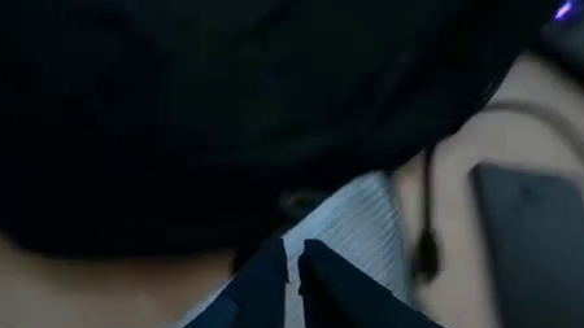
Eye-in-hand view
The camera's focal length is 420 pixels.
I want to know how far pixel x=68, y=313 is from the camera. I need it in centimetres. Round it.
It's 18 centimetres away.
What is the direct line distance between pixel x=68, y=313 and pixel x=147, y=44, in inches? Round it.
Estimated: 5 inches.
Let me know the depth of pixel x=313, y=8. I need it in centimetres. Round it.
About 29 centimetres from the camera.
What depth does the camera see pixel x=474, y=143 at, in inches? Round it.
13 inches or so.
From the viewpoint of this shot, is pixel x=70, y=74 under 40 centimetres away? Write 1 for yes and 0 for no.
1
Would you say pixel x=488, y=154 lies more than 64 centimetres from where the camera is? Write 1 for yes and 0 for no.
0
